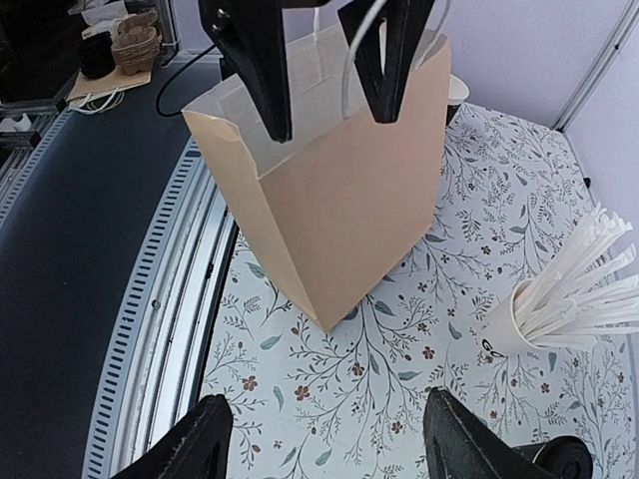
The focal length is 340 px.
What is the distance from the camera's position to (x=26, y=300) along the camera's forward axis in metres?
0.380

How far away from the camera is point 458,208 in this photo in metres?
0.533

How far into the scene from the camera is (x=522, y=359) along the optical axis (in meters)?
0.410

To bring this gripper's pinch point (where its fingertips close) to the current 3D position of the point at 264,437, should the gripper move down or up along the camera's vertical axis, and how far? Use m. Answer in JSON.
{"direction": "down", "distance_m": 0.178}

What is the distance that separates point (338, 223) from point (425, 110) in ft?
0.419

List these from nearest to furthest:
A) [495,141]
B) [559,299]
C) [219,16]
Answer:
[219,16] → [559,299] → [495,141]

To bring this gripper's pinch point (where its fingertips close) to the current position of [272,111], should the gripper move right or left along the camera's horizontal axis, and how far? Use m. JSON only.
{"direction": "left", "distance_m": 0.022}

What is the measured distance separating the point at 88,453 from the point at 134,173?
439mm

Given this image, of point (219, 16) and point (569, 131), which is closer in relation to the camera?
point (219, 16)

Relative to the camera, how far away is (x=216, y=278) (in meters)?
0.436

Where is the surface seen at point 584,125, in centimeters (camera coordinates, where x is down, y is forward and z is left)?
(-28.2, 64.5, -66.1)

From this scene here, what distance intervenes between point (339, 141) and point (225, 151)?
7.4 centimetres

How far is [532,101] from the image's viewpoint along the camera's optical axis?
2.347ft

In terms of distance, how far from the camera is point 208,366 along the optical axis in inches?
14.90

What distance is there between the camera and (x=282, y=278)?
332 mm

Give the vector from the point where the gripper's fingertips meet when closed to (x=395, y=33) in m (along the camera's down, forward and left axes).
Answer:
(-0.146, 0.041, -0.033)

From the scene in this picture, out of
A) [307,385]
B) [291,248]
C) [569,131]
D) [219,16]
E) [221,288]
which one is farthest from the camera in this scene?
[569,131]

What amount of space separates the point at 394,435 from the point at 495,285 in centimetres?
26.6

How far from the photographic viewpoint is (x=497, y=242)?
1.658 ft

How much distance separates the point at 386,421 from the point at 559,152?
70.9 centimetres

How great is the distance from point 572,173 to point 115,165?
37.27 inches

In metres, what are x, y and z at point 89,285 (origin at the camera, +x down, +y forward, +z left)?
(0.070, 0.408, 0.333)

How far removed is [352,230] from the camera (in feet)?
0.953

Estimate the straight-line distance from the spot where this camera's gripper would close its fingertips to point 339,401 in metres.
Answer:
0.314

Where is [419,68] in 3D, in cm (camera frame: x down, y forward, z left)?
(-13.5, 24.2, -7.9)

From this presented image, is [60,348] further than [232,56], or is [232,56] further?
[60,348]
